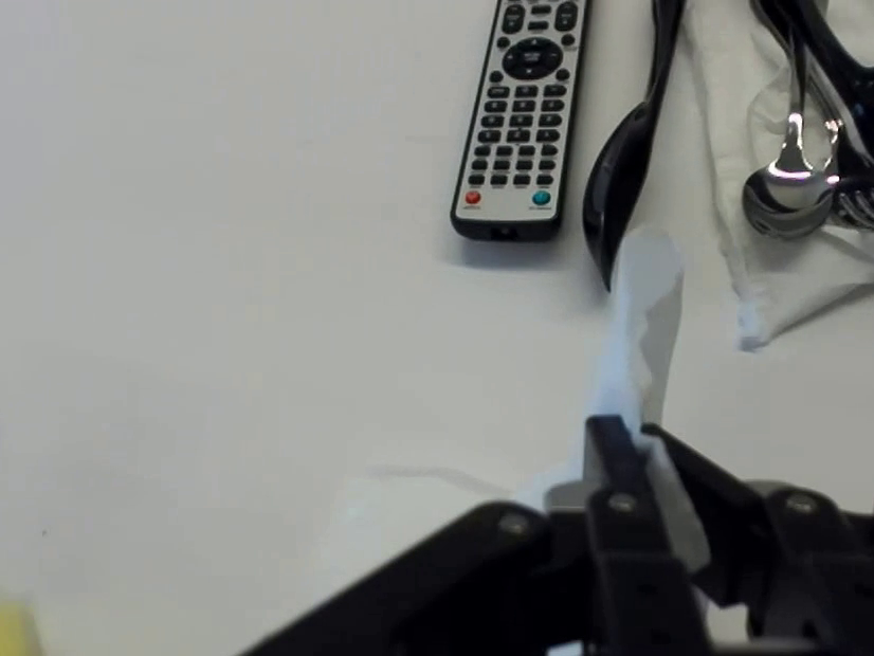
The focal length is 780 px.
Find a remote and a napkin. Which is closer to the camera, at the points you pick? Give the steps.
Remote: at (512, 167), depth: about 36.0 cm
Napkin: at (795, 276), depth: about 32.2 cm
Compare the depths: 32.2 < 36.0
Closer to the camera: napkin
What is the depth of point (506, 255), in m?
0.360
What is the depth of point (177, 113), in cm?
44.7
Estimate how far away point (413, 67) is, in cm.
43.6
